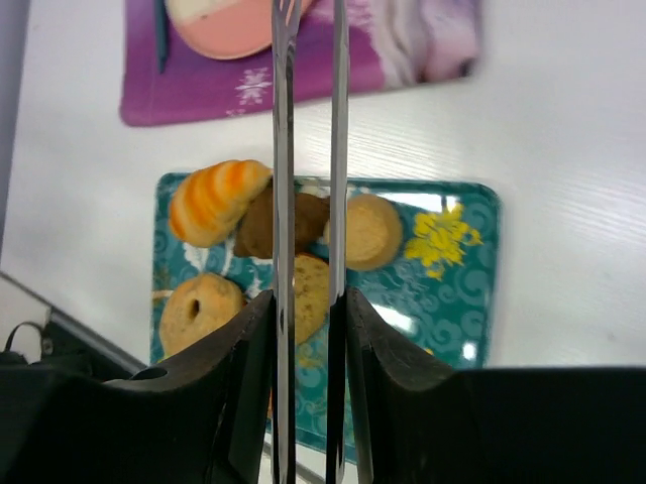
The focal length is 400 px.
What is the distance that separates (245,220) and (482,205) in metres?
0.21

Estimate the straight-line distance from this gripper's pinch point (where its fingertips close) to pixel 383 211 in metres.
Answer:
0.19

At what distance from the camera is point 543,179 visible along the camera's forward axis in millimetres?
307

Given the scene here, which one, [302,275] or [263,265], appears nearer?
[302,275]

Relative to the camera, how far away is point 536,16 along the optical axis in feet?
0.99

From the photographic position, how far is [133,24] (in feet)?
1.56

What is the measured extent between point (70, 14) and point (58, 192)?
0.24 meters

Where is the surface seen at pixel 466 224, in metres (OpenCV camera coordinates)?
(0.117, -0.017, 0.330)

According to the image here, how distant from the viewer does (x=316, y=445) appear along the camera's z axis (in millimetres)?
397

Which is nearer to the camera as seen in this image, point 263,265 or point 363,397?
point 363,397

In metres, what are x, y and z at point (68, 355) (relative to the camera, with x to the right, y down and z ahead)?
(-0.351, 0.151, 0.539)

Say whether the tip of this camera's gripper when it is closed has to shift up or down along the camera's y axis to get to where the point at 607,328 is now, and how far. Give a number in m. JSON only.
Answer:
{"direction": "down", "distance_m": 0.043}

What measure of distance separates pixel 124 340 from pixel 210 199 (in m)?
0.28

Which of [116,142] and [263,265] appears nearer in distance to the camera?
[263,265]

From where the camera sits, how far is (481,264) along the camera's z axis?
326mm

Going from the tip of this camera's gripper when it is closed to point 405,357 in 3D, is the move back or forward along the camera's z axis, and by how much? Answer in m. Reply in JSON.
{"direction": "back", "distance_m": 0.066}

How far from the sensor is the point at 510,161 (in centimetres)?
31.6

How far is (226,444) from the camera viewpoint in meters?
0.07

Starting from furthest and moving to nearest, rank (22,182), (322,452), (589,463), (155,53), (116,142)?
1. (22,182)
2. (116,142)
3. (155,53)
4. (322,452)
5. (589,463)

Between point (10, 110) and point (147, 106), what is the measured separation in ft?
1.02

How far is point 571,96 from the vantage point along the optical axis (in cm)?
29.5

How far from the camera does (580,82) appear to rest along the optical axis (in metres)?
0.29

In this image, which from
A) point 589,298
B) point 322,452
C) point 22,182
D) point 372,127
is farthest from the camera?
point 22,182

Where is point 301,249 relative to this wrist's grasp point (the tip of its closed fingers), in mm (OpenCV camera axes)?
(-16, -15, 216)

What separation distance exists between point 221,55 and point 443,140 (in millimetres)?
248

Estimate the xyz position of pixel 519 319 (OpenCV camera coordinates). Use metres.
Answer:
(0.156, 0.060, 0.319)

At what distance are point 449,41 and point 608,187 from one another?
0.533ft
